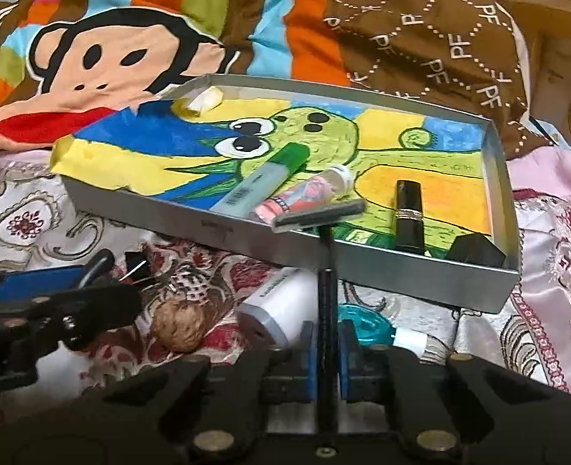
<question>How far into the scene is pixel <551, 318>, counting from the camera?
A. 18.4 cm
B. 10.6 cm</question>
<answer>A</answer>
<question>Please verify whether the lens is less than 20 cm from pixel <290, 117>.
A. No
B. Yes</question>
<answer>A</answer>
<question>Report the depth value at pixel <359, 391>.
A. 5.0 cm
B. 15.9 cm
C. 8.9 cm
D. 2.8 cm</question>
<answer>C</answer>
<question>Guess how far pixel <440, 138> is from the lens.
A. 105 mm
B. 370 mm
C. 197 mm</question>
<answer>B</answer>
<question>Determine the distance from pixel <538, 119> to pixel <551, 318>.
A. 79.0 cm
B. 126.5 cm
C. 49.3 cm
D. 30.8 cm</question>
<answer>C</answer>
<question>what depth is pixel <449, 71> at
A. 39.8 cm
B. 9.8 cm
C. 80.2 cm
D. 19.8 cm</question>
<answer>A</answer>
